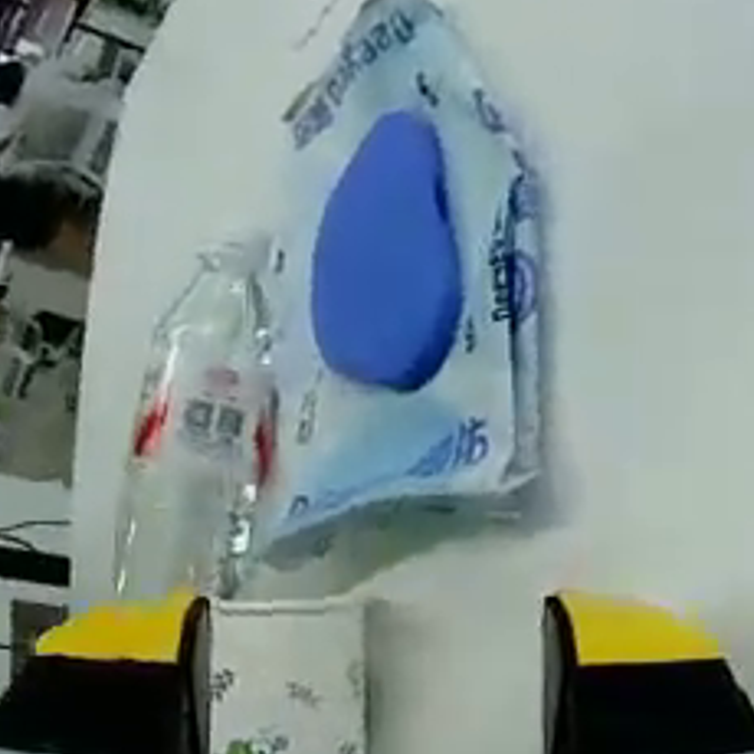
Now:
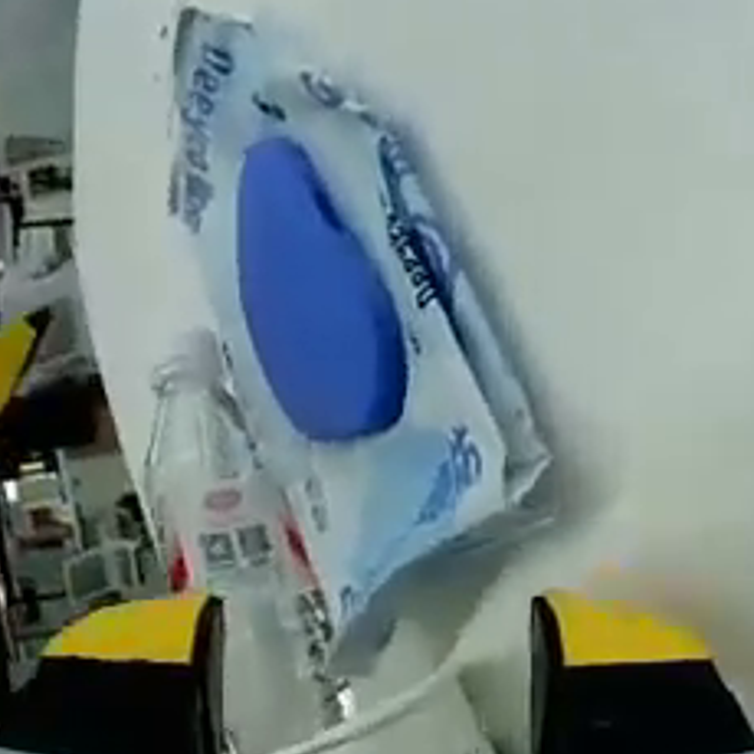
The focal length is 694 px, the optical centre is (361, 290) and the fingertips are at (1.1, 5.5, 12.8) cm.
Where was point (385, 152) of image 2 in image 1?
[516, 189]
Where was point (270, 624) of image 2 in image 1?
[207, 496]
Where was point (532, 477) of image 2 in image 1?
[521, 480]
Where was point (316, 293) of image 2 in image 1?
[395, 258]
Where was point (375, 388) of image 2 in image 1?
[415, 356]
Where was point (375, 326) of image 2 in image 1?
[438, 310]
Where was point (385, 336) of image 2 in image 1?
[442, 321]
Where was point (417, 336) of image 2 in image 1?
[475, 337]
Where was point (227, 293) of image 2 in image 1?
[309, 214]
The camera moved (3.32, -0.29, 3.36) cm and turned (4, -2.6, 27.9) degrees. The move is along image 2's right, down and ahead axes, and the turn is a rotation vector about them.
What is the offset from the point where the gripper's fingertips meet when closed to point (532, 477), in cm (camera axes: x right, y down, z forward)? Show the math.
Same point in image 1: (521, 480)
Lens distortion: small
Without the rotation = (521, 480) rotated by (-4, 2.6, -27.9) degrees = (641, 426)
Parallax in x = 641 - 532 = 109 px
Pixels from centre = 641 - 361 = 280 px
Depth = (focal length * move right - pixels from centre * move ahead) / parallax = (694 * 3.32 - 280 * 3.36) / 109 = (2304.08 - 940.8) / 109 = 1363.28 / 109 = 12.5 cm
Right of the camera ≈ 3.2 cm
Down from the camera ≈ 3.6 cm
Offset = (right, down, depth) - fingertips = (3.2, 3.6, 12.5) - (1.1, 5.5, 12.8) = (2.1, -1.9, -0.3) cm
Between the fingers? no
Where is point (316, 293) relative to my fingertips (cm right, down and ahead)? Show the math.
Same point in image 1: (395, 258)
Lens distortion: small
Without the rotation = (395, 258) rotated by (-4, 2.6, -27.9) degrees = (418, 285)
Parallax in x = 418 - 316 = 102 px
Pixels from centre = 418 - 361 = 57 px
Depth = (focal length * move right - pixels from centre * move ahead) / parallax = (694 * 3.32 - 57 * 3.36) / 102 = (2304.08 - 191.52) / 102 = 2112.56 / 102 = 20.7 cm
Right of the camera = (x - centre x) * depth / focal length = (316 - 361) * 20.7 / 694 = -1.3 cm
Down from the camera = (y - centre y) * depth / focal length = (293 - 290) * 20.7 / 694 = 0.1 cm
Offset = (right, down, depth) - fingertips = (-1.3, 0.1, 20.7) - (1.1, 5.5, 12.8) = (-2.4, -5.4, 7.9) cm
Between the fingers? no
